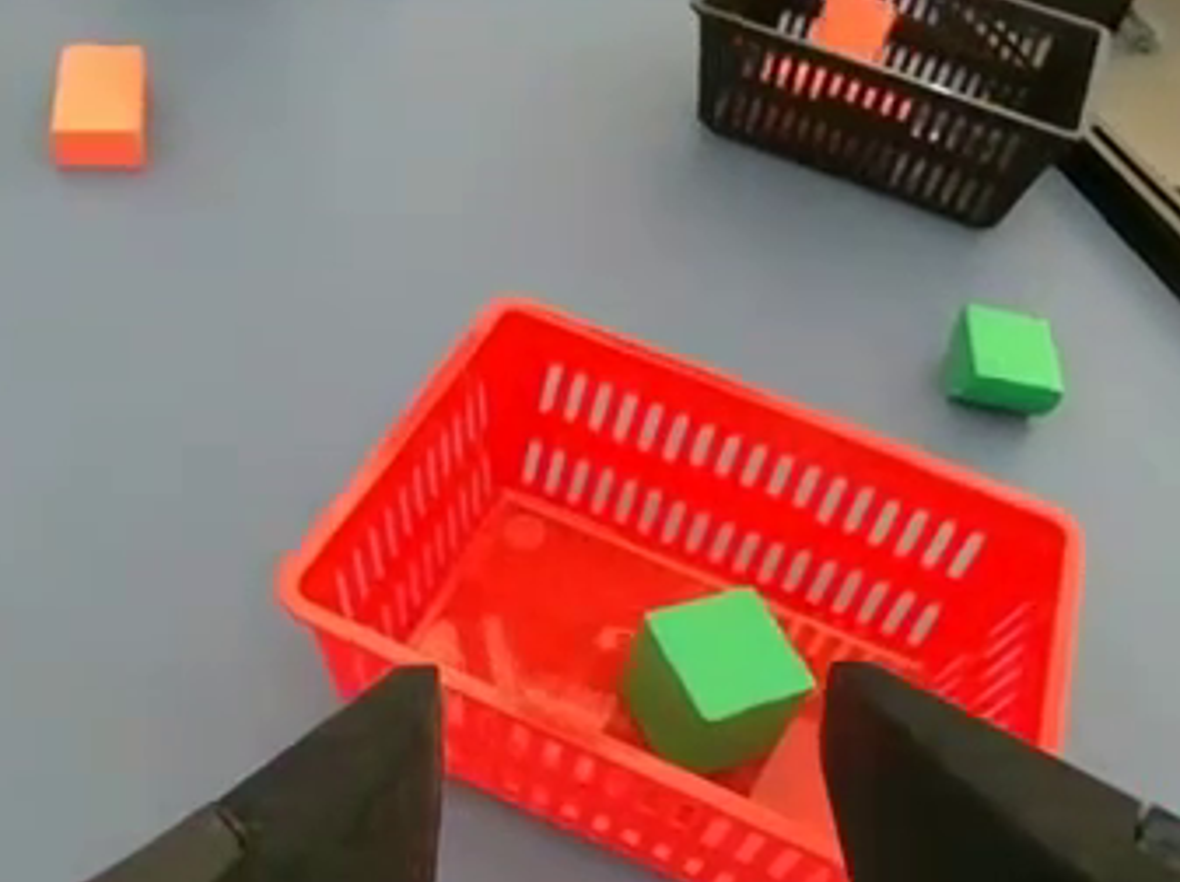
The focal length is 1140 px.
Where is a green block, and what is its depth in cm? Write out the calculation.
Location: (719, 666)
Endpoints: (675, 607), (754, 763)
Apparent size = √((754 - 675)² + (763 - 607)²) = 175 px
Actual size ≈ 4.1 cm
Depth = focal length × actual size / apparent size = 1140 × 4.1 / 175 = 26.7 cm
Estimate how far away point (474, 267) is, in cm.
38.7
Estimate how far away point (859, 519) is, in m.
0.284
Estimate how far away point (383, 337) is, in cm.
35.5
